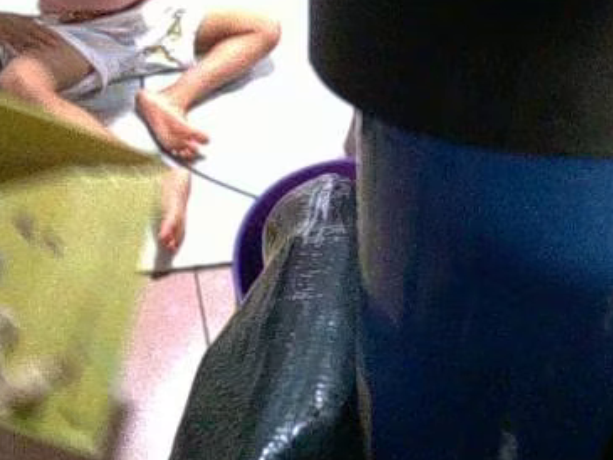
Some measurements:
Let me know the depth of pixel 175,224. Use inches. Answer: 38.9 inches.
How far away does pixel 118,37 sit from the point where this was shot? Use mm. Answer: 1155 millimeters.
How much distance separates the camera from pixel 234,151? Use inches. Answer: 44.2 inches.
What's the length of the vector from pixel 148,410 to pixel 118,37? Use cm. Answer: 62.1 centimeters.
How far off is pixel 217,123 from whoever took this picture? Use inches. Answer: 45.4 inches.
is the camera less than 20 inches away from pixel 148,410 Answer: No.
